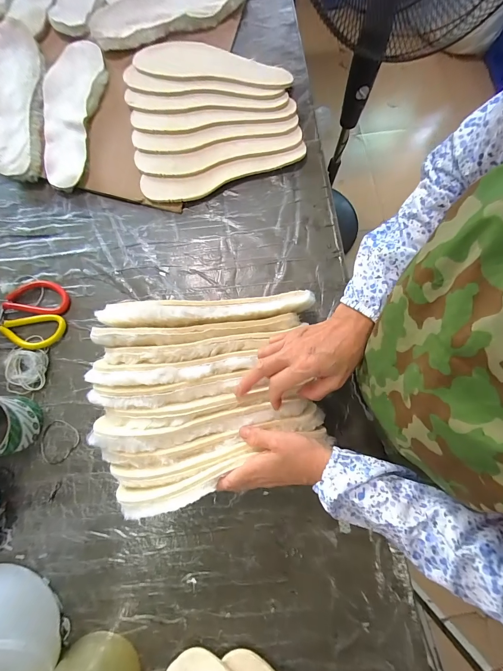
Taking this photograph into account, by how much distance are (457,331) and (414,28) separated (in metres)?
0.617

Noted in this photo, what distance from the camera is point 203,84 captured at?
506 millimetres

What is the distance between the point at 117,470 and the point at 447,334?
1.245ft

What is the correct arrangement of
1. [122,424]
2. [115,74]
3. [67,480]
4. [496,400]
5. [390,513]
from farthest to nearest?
[115,74] > [67,480] > [122,424] > [390,513] > [496,400]

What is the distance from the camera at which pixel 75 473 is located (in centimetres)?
42.7

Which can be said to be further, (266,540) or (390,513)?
(266,540)

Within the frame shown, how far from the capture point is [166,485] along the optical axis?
34.6 centimetres

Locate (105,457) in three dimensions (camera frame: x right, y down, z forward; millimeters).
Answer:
(-185, 155, 379)

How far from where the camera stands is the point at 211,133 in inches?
19.73

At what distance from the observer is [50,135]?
0.499 m

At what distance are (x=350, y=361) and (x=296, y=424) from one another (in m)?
0.111

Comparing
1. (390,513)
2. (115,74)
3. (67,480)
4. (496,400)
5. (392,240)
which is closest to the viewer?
(496,400)

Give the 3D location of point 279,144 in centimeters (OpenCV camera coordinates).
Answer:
(4.7, -32.1, 50.2)

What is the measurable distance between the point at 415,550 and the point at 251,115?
634mm

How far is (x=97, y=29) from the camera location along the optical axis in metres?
0.521

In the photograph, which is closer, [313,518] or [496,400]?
[496,400]

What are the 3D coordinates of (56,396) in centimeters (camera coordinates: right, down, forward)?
(-29.3, 9.1, 44.9)

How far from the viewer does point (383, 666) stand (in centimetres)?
38.2

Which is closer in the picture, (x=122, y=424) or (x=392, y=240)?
(x=392, y=240)

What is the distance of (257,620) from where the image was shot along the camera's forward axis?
38.8 centimetres

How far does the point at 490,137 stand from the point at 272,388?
299mm

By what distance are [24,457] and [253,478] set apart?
1.140 feet

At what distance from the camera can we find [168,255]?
1.603ft
